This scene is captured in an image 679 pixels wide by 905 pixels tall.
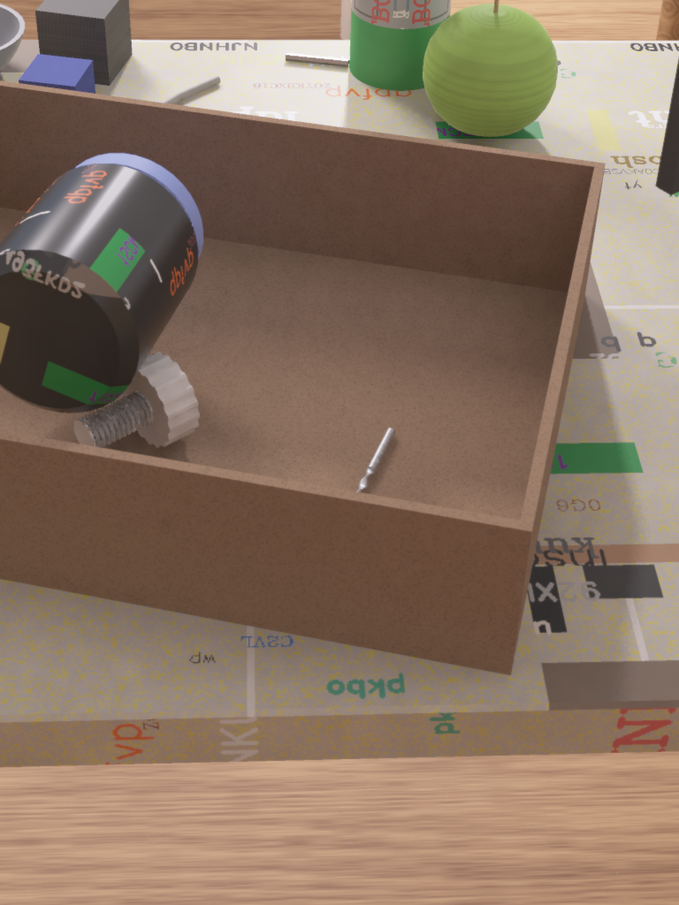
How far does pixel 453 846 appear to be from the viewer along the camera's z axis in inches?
49.42

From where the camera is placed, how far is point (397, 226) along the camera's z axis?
776 millimetres

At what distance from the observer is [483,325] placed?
755 mm

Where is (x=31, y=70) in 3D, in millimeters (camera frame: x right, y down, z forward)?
(-174, -216, 880)

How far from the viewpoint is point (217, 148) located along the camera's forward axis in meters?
0.771

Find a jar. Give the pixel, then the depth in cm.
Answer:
(94, 281), 60.2 cm

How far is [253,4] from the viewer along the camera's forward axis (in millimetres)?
2433

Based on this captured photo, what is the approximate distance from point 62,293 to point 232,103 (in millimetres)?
354

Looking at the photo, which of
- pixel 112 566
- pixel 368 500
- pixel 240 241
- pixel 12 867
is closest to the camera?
pixel 368 500

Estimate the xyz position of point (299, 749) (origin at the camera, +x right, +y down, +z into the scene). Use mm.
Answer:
(-15, 112, 586)

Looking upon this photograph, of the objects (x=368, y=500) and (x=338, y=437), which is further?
(x=338, y=437)

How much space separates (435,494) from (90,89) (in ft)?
1.225

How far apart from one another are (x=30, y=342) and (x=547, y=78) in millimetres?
381

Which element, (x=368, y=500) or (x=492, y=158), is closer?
(x=368, y=500)

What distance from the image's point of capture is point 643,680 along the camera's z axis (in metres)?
0.588

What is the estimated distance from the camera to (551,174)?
738mm

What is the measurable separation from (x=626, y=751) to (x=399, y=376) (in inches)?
8.36

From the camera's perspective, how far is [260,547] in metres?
0.576
